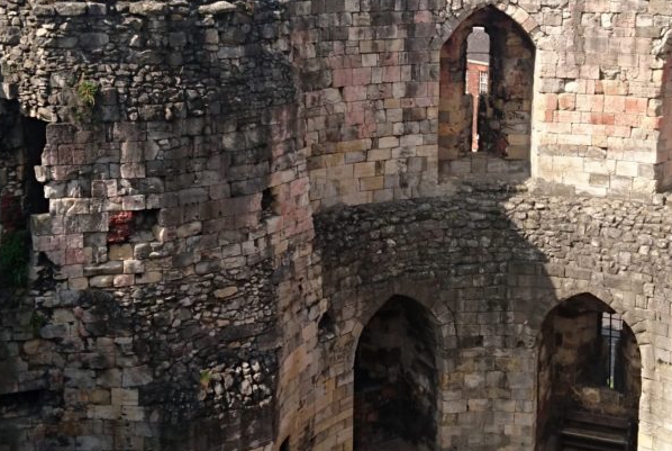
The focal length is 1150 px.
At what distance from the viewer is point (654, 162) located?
50.0ft

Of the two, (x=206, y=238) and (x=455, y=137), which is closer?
(x=206, y=238)

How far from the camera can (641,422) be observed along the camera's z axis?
1569 cm

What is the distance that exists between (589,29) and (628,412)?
553cm

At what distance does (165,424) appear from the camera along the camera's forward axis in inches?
487

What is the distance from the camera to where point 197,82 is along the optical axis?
12.0m

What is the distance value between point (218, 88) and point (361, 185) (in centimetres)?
380

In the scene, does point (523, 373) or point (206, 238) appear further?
point (523, 373)

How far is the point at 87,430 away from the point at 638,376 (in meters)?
8.04

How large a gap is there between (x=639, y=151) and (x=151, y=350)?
7.11 metres

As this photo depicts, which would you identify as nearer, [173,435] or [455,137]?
[173,435]

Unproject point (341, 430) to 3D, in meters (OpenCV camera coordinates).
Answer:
(0.07, 2.68, 15.36)

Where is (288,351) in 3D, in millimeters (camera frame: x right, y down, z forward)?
(-558, 1459, 13539)

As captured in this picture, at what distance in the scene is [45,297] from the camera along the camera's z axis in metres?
12.2

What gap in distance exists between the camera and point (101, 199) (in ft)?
39.2

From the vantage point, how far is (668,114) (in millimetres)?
15191

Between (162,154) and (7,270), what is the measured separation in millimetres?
2157

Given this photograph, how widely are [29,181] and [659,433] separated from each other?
8815 mm

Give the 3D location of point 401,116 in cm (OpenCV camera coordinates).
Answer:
(90, -149, 1558)

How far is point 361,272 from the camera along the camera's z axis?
49.3 ft

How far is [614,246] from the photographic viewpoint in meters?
15.2
